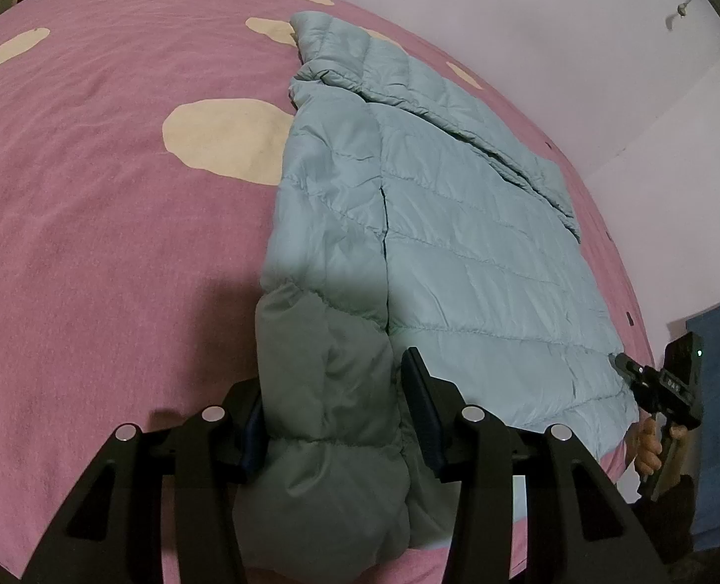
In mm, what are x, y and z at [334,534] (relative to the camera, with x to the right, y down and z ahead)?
(-7, 75, 73)

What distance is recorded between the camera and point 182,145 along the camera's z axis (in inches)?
5.76

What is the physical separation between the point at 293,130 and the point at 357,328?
13.0 cm

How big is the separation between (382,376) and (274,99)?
225 mm

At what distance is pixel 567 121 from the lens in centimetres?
79.8

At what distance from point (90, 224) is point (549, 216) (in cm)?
45.0

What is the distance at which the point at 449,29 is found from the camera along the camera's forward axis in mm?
588

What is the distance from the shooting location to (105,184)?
0.108m

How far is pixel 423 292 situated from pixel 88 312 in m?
0.156

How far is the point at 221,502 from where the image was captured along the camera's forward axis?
4.9 cm

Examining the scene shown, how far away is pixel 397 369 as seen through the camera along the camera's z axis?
0.123 meters

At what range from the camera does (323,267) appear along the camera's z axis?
0.411ft

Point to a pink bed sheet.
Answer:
[72, 257]

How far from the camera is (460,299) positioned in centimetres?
16.6

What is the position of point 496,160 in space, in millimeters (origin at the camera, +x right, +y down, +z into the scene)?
(154, -145, 296)

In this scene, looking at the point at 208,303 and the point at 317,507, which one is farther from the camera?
the point at 208,303

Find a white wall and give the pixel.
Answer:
[570,35]

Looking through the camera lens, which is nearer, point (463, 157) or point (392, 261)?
point (392, 261)

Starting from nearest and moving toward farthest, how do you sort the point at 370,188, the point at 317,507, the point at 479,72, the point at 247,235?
the point at 317,507, the point at 247,235, the point at 370,188, the point at 479,72

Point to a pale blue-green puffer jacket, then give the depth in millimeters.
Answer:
[454,237], 194 millimeters
